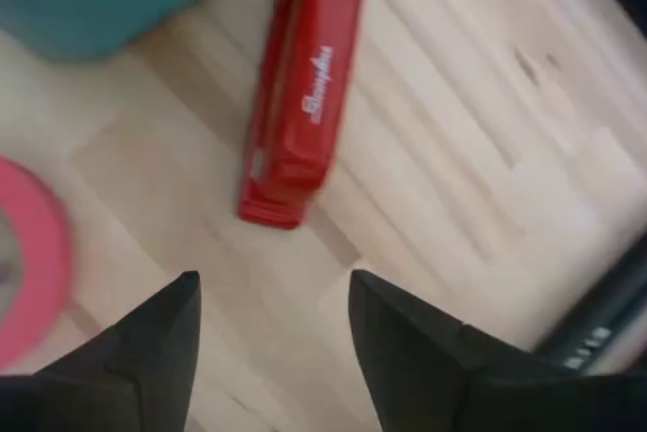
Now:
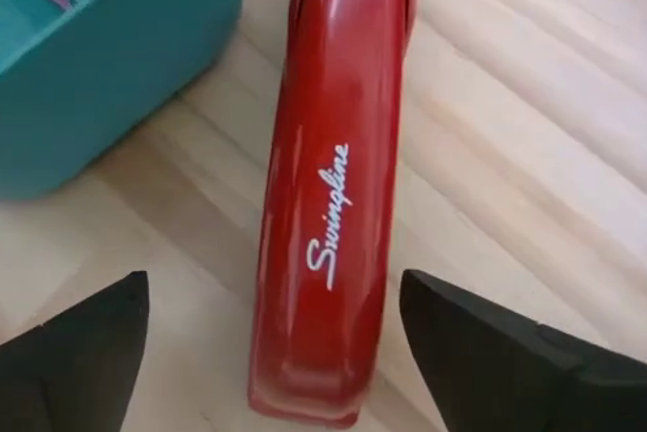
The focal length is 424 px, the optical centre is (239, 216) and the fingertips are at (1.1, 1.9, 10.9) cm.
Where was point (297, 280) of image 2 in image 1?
[295, 116]
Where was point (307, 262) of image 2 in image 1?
[302, 107]
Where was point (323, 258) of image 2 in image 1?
[311, 106]
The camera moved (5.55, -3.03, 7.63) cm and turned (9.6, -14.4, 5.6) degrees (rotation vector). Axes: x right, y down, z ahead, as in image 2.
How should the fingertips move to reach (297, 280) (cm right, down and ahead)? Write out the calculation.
In image 1: (295, 116)
Lens distortion: small
Without the rotation = (295, 116) rotated by (-9.6, 14.4, -5.6) degrees = (399, 175)
Shift in y = 175 - 280 = -105 px
Pixels from centre = 175 - 216 = -41 px
Depth = (focal length * move down - pixels from centre * move ahead) / shift = (424 * (-3.03) - (-41) * 7.63) / (-105) = (-1284.72 - (-312.83)) / (-105) = -971.89 / (-105) = 9.3 cm
Right of the camera = (x - centre x) * depth / focal length = (297 - 239) * 9.3 / 424 = 1.3 cm
Down from the camera = (y - centre y) * depth / focal length = (280 - 216) * 9.3 / 424 = 1.4 cm
Offset = (right, down, depth) - fingertips = (1.3, 1.4, 9.3) - (1.1, 1.9, 10.9) = (0.2, -0.5, -1.6) cm
Between the fingers? maybe
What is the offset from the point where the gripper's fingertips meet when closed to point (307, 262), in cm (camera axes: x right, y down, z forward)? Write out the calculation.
In image 1: (302, 107)
Lens distortion: small
Without the rotation = (302, 107) rotated by (-9.6, 14.4, -5.6) degrees = (406, 165)
Shift in x = 406 - 307 = 99 px
Pixels from centre = 406 - 239 = 167 px
Depth = (focal length * move right - pixels from centre * move ahead) / shift = (424 * 5.55 - 167 * 7.63) / 99 = (2353.2 - 1274.21) / 99 = 1078.99 / 99 = 10.9 cm
Right of the camera = (x - centre x) * depth / focal length = (307 - 239) * 10.9 / 424 = 1.7 cm
Down from the camera = (y - centre y) * depth / focal length = (262 - 216) * 10.9 / 424 = 1.2 cm
Offset = (right, down, depth) - fingertips = (1.7, 1.2, 10.9) - (1.1, 1.9, 10.9) = (0.6, -0.7, 0.0) cm
Between the fingers? yes
